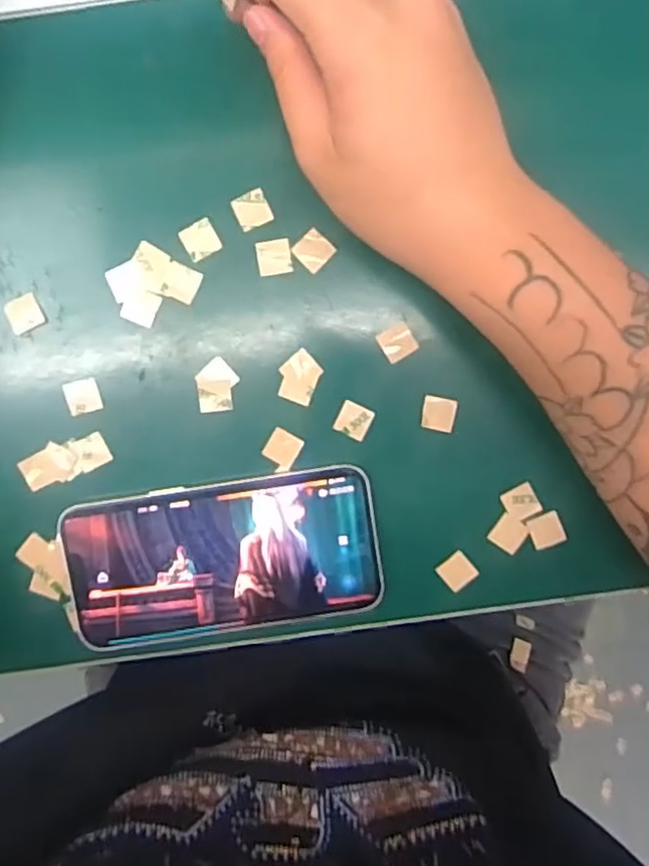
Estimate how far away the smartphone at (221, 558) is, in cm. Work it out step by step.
Edge pixels: (69, 582), (374, 532)
Physical span parallel to the image plane ≈ 14.6 cm
Span in pixels = √((374 − 69)² + (582 − 532)²) = 309 px
Focal length ≈ 680 px
Distance from the camera = focal length × physical span / span in pixels = 680 × 14.6 / 309 = 32.1 cm
